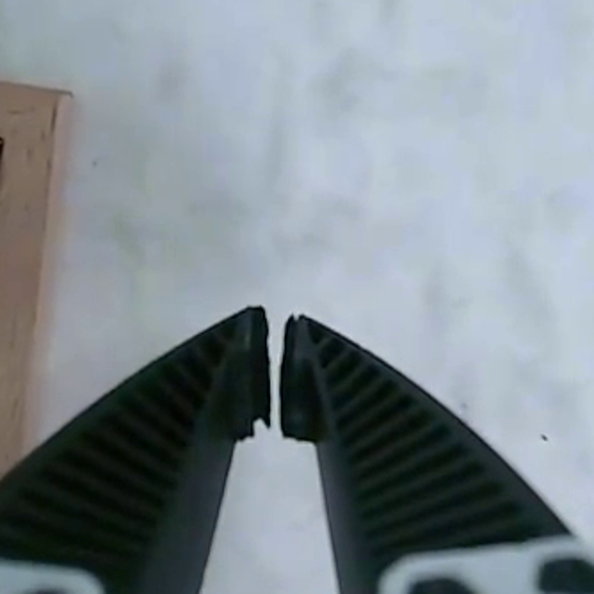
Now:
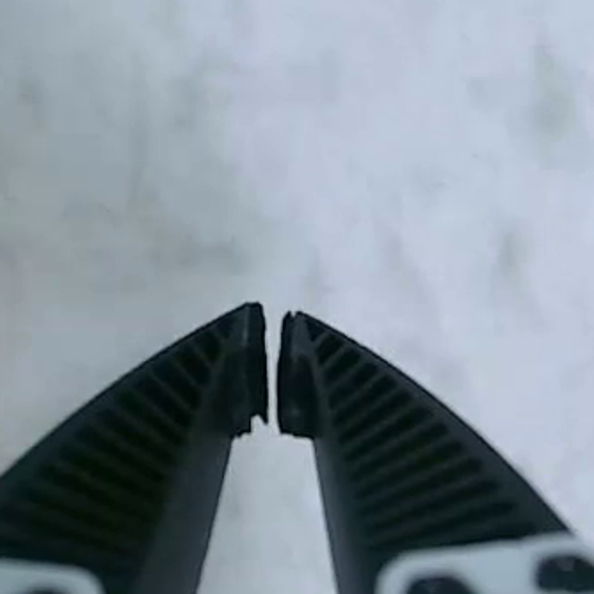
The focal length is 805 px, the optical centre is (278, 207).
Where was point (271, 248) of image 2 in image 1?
[396, 252]
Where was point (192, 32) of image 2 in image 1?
[342, 32]
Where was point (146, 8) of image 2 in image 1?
[298, 3]
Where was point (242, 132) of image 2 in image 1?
[381, 135]
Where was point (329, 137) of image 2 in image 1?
[468, 149]
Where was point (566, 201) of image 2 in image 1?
out of view
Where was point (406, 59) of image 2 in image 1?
[554, 79]
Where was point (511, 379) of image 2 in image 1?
out of view
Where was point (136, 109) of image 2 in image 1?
[276, 102]
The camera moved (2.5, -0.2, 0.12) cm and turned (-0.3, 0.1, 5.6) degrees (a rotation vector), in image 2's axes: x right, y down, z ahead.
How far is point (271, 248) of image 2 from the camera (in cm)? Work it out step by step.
Match in image 1: (396, 252)
Lens distortion: small
Without the rotation = (396, 252) rotated by (0.3, -0.1, -5.6) degrees = (398, 236)
Disparity in x = 398 - 271 = 127 px
Pixels from centre = 398 - 278 = 120 px
Depth = (focal length * move right - pixels from centre * move ahead) / disparity = (805 * 2.5 - 120 * 0.12) / 127 = (2012.5 - 14.4) / 127 = 1998.1 / 127 = 15.7 cm
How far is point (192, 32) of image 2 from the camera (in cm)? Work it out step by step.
Match in image 1: (342, 32)
Lens distortion: small
Without the rotation = (342, 32) rotated by (0.3, -0.1, -5.6) degrees = (323, 22)
Disparity in x = 323 - 192 = 131 px
Pixels from centre = 323 - 278 = 45 px
Depth = (focal length * move right - pixels from centre * move ahead) / disparity = (805 * 2.5 - 45 * 0.12) / 131 = (2012.5 - 5.4) / 131 = 2007.1 / 131 = 15.3 cm
